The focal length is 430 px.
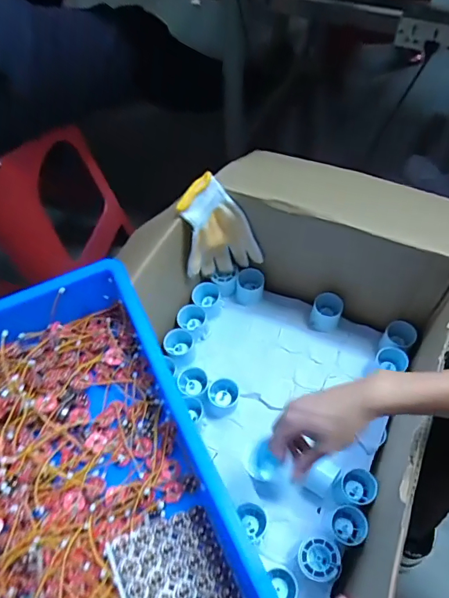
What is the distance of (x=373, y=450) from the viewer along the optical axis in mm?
664

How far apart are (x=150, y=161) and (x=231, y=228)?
47.7 cm

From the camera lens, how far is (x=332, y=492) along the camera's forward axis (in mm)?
615

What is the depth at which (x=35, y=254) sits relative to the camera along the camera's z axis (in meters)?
0.854

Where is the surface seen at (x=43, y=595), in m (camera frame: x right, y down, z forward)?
(-0.161, 0.265, 0.368)

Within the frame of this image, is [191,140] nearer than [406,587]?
No

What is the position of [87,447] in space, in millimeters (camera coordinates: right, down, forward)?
(-143, 157, 447)

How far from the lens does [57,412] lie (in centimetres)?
46.5

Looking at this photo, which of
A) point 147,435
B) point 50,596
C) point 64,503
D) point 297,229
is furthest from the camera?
point 297,229

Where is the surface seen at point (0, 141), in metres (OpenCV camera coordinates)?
(-0.349, -0.244, 0.717)

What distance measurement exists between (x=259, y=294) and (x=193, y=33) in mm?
766

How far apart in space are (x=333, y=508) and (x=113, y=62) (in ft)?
2.876

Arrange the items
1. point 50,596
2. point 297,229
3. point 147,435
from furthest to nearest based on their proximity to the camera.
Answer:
1. point 297,229
2. point 147,435
3. point 50,596

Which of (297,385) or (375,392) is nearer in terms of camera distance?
(375,392)

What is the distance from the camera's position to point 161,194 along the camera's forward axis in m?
1.171

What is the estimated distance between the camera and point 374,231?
0.606 metres

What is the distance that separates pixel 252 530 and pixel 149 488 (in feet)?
0.830

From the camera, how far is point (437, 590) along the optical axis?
723 mm

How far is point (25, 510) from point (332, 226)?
0.519 meters

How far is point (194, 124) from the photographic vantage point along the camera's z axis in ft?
3.491

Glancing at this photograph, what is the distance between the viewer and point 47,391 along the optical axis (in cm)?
47.6

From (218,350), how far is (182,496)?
349 mm
